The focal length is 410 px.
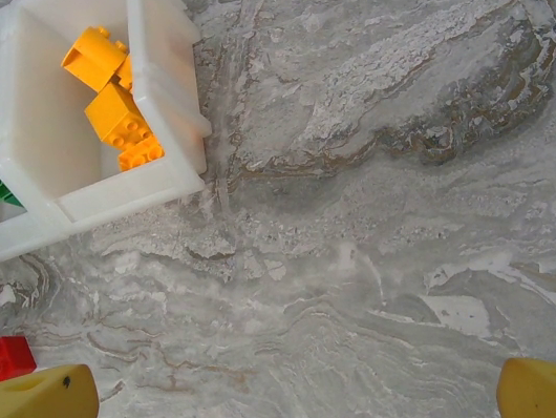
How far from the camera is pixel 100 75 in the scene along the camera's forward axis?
321 millimetres

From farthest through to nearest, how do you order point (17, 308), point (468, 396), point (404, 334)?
1. point (17, 308)
2. point (404, 334)
3. point (468, 396)

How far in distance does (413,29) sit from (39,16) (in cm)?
28.2

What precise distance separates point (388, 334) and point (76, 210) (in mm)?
225

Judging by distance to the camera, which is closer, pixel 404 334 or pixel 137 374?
pixel 404 334

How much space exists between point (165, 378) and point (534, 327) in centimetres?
22.4

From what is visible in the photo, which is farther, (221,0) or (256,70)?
(221,0)

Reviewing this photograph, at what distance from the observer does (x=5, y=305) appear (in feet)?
1.168

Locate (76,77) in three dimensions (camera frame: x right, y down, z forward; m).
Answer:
(-0.169, -0.110, 0.352)

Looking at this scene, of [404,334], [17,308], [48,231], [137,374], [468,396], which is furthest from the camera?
[17,308]

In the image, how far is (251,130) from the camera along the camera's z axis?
11.77 inches

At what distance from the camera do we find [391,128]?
10.03 inches

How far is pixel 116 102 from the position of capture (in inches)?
12.30

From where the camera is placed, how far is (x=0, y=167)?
0.277 metres

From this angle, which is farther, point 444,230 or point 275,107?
point 275,107

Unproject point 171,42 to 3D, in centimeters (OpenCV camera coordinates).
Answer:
(-7.7, -12.0, 30.3)

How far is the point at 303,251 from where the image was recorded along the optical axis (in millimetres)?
256

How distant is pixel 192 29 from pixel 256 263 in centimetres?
20.0

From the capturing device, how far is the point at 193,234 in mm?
295

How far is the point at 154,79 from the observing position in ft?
0.817

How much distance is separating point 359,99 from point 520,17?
104mm

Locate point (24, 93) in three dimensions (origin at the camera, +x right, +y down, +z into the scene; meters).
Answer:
(-0.181, -0.082, 0.300)

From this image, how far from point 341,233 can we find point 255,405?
116mm
